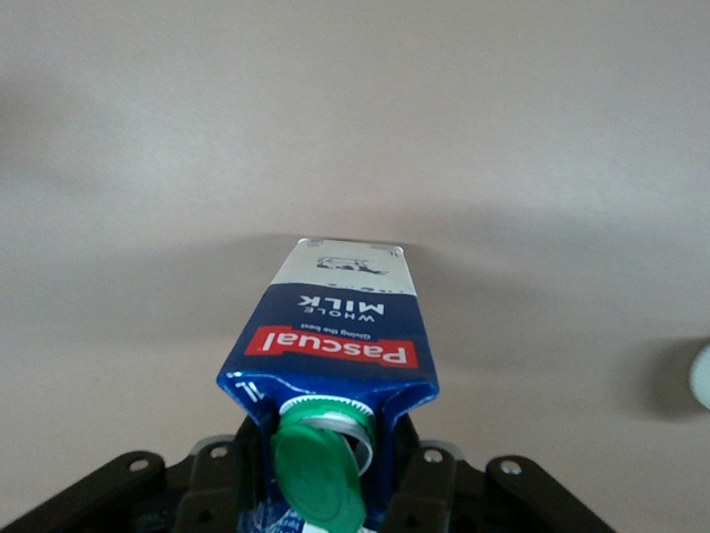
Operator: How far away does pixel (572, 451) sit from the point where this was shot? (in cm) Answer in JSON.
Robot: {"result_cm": 40.9}
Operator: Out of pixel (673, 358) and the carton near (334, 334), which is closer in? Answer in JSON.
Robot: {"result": "carton near (334, 334)"}
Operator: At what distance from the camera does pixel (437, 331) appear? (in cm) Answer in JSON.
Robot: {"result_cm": 37.9}
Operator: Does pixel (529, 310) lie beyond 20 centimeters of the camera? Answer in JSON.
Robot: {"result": true}
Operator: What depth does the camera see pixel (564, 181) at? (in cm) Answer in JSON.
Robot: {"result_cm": 35.9}
